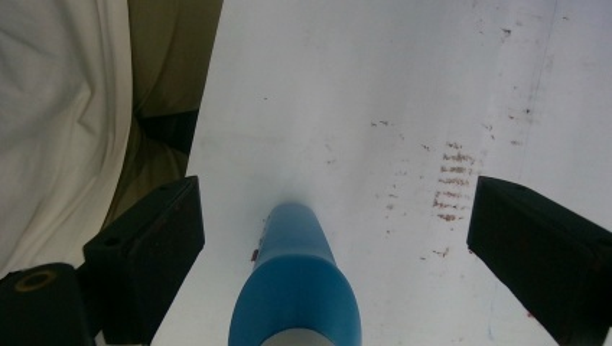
<question>What distance separates the surface at (524,71) from the camera? I need it in cm. Use a full sentence.</question>
<answer>From the look of it, the surface at (524,71) is 29.1 cm from the camera.</answer>
<question>Work out how far the surface at (433,296) is from the camera's viewpoint. I need it in cm. Use a full sentence.</question>
<answer>The camera's distance to the surface at (433,296) comes out to 29.1 cm.</answer>
<question>What's the spatial distance between the bottle at (292,287) and the surface at (490,216)? I need it in cm. Use a full sentence.</question>
<answer>The real-world distance between the bottle at (292,287) and the surface at (490,216) is approximately 7.0 cm.</answer>
<question>Work out how much farther the surface at (511,179) lies from the camera than the bottle at (292,287) does. I need it in cm. Use a full sentence.</question>
<answer>The camera's distance to the surface at (511,179) is greater than its distance to the bottle at (292,287) by 17.8 cm.</answer>
